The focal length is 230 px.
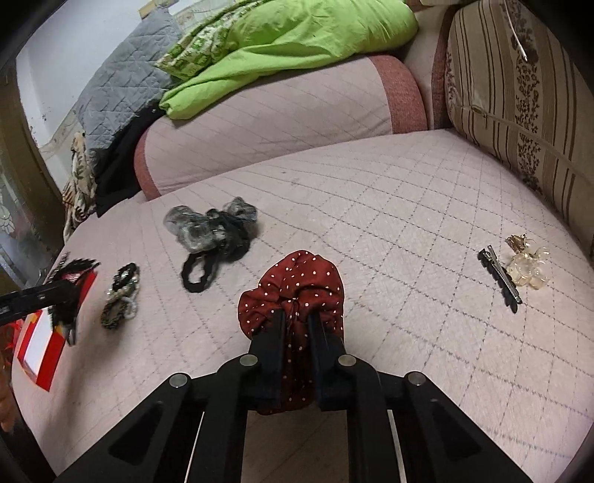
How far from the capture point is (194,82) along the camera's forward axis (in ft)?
1.259

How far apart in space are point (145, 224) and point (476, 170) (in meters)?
0.618

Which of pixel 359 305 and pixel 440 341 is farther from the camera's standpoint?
pixel 359 305

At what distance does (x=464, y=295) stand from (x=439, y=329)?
0.122 ft

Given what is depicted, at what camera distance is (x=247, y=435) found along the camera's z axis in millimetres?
115

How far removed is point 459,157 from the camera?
0.914ft

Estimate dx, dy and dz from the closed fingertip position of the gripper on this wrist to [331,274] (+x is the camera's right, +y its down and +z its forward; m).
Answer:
(0.021, -0.026, 0.000)

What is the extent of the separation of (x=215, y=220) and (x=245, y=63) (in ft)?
1.355

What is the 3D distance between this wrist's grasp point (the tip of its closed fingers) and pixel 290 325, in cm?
1.4

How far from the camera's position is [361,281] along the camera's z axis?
0.592 feet

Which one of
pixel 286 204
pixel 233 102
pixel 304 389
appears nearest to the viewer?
pixel 304 389

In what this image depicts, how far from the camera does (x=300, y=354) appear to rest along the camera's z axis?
10.7 cm

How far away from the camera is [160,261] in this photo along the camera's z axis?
0.959ft

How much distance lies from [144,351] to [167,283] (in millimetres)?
94

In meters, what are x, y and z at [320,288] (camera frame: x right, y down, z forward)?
(0.015, 0.018, 0.126)

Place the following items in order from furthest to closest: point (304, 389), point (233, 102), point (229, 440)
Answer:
point (233, 102), point (304, 389), point (229, 440)

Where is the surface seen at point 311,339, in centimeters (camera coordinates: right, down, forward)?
(0.8, 3.7, 9.6)

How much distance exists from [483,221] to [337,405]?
0.774 feet

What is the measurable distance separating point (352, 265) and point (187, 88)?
21.21 inches

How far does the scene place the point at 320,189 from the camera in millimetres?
297

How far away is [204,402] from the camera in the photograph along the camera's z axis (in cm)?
6.4

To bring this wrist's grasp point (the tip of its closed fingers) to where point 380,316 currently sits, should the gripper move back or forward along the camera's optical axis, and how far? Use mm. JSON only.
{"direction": "forward", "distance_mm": 24}

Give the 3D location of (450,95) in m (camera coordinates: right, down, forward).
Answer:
(0.337, -0.344, 0.308)

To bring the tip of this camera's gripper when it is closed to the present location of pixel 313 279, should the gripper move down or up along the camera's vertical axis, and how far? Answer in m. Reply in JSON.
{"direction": "up", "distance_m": 0.023}

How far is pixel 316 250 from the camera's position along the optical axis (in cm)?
22.0

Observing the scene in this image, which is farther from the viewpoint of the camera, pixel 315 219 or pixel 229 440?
pixel 315 219
